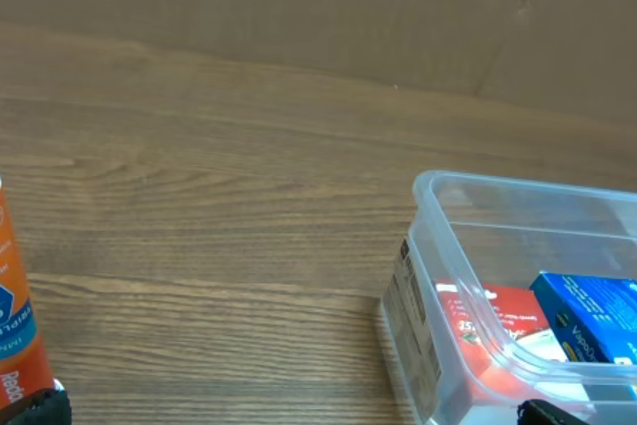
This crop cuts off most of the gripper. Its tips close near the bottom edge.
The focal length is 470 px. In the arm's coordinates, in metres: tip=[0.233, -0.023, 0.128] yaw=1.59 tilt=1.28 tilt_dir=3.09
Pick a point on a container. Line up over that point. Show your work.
Container: pixel (500, 229)
Going straight down, the gripper lands: below the image
Gap right in the image ≈ 0.151 m
Gap up in the image ≈ 0.180 m
Image right, in the arm's axes = (cos(yaw), sin(yaw)) = (cos(1.59), sin(1.59)) = (-0.019, 1.000)
Image up, in the arm's axes = (-sin(yaw), cos(yaw)) = (-1.000, -0.019)
Move = gap right × image right + gap up × image up = 0.151 × (-0.019, 1.000) + 0.180 × (-1.000, -0.019) = (-0.183, 0.148) m
Target = tip + move = (0.233, -0.023) + (-0.183, 0.148) = (0.050, 0.125) m
Length of the move = √((-0.183)² + 0.148²) = 0.235 m
Lined up before the move (within 0.02 m)? 0.235 ≥ 0.02, so no
